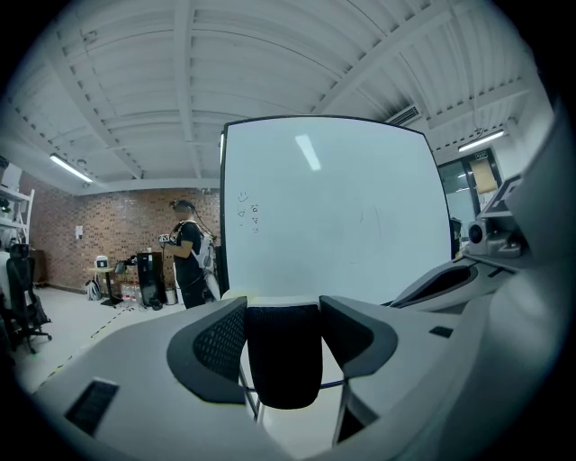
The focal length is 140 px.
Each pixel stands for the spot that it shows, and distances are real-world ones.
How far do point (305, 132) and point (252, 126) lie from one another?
0.24 meters

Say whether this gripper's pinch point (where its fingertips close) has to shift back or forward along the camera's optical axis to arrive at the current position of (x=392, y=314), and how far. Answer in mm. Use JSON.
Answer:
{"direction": "back", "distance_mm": 62}

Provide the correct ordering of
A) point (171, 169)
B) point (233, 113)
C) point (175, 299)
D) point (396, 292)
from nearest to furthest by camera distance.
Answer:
point (396, 292) → point (233, 113) → point (175, 299) → point (171, 169)

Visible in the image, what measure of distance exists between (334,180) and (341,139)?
8.80 inches

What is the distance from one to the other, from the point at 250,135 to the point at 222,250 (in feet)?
1.66

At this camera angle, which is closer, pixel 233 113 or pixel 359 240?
pixel 359 240

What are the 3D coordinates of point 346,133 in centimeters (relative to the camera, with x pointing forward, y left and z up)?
(52.9, -27.6, 44.7)

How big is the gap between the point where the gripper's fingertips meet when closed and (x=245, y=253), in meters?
0.41

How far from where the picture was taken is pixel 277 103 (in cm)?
151.2

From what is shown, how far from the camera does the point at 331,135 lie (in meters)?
0.53

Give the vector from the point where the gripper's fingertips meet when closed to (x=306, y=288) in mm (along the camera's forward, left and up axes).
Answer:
(364, -64, -166)

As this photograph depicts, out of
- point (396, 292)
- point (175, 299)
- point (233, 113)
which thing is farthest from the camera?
point (175, 299)

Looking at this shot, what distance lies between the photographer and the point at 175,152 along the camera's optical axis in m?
2.00

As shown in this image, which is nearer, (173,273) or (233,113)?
(233,113)

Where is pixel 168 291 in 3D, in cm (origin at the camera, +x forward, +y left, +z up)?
(203.8, 233.3, -123.0)

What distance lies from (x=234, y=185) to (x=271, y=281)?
391 mm

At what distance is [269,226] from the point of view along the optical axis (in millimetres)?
489

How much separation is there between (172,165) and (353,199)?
362.5cm

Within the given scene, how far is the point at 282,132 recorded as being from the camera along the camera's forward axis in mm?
524

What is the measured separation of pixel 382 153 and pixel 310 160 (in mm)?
370

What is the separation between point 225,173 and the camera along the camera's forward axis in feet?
1.66

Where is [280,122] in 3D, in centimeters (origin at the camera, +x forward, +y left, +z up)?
(52.9, 3.0, 48.8)

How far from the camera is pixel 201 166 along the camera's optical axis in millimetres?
2580

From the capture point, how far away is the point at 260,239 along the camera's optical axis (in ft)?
1.59

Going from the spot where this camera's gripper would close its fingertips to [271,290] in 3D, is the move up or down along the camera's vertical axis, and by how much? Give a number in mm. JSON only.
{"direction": "down", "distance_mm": 172}

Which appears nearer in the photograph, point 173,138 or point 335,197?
point 335,197

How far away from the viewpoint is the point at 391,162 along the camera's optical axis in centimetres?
52.3
